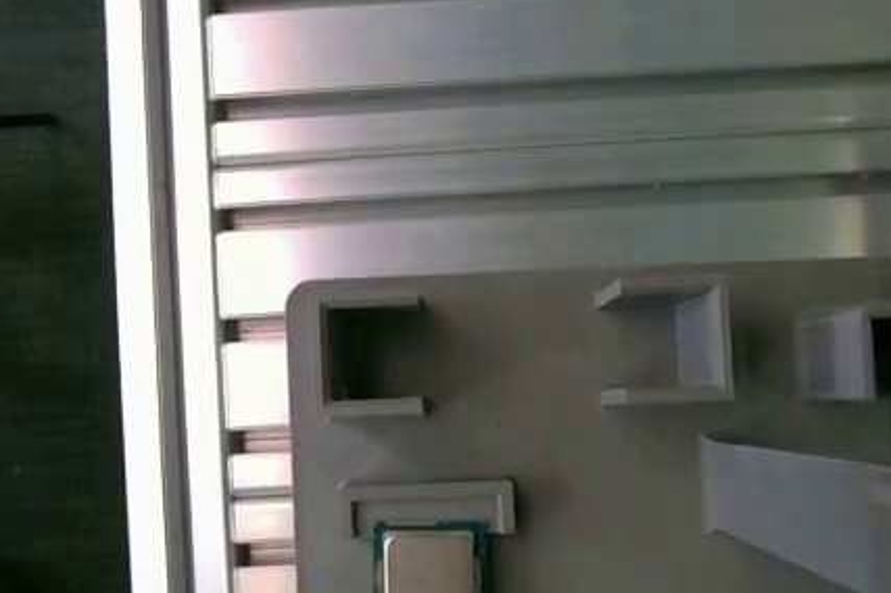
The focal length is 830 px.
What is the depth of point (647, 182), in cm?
29.7
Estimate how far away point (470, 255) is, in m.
0.296
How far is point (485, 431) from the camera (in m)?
0.288
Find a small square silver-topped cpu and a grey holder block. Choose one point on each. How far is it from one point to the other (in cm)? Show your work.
Small square silver-topped cpu: at (430, 571), depth ≈ 27.3 cm
Grey holder block: at (867, 341), depth ≈ 24.8 cm
Difference in the image plane ≈ 15.1 cm
Depth difference = 27.3 - 24.8 = 2.5 cm
Straight-line distance = √(difference in the image plane² + depth difference²) = √(15.1² + 2.5²) = 15.3 cm
